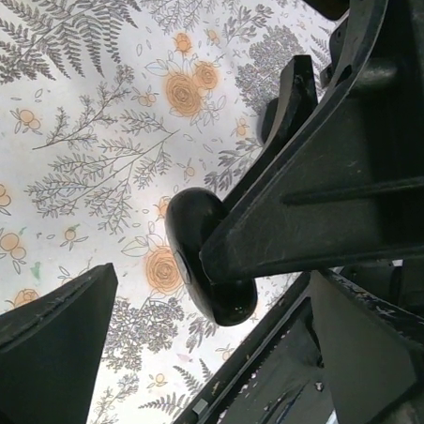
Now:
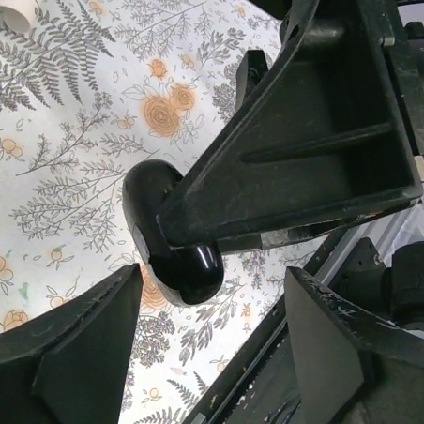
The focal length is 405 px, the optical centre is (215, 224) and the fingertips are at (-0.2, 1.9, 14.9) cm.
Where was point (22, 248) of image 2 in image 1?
[35, 225]
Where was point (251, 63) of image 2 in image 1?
[297, 70]
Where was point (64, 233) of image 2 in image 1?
[79, 212]
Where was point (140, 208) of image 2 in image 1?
[180, 229]
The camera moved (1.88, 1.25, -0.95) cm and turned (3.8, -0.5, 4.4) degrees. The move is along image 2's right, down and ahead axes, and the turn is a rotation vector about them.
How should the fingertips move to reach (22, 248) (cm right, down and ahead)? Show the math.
Same point in image 1: (35, 225)
Lens distortion: small, but the parallax is too slight for a reliable depth
Depth by eye ≈ 30.2 cm
Right of the camera ≈ -14.6 cm
Down from the camera ≈ 1.8 cm
From the fingertips = (right, down, depth) − fingertips = (-14.6, 1.8, 30.2) − (-0.2, 1.9, 14.9) = (-14.4, -0.1, 15.3) cm
Between the fingers? no
